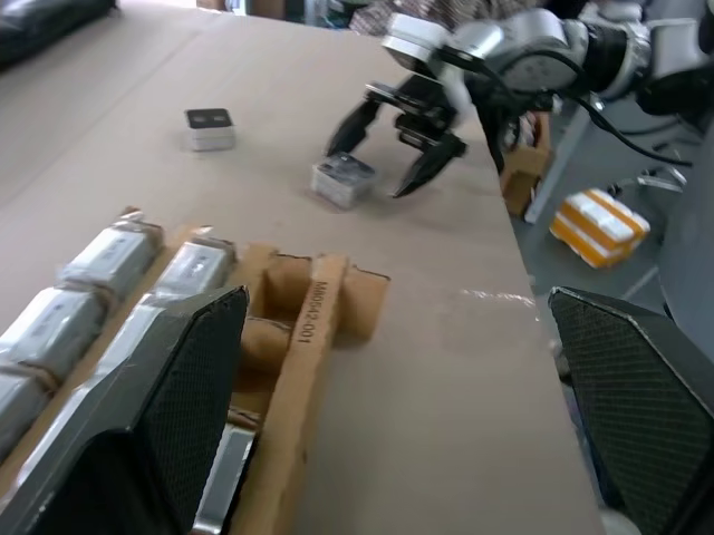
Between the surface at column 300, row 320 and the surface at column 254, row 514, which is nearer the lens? surface at column 254, row 514
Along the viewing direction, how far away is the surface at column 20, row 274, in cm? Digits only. 25.9
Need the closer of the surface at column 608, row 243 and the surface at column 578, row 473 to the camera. surface at column 578, row 473
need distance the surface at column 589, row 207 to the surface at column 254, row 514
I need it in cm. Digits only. 163.4
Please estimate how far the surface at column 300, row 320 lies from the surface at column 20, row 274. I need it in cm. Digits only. 17.9
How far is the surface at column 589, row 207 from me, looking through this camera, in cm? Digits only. 151.5
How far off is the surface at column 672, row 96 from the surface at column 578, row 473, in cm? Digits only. 33.4
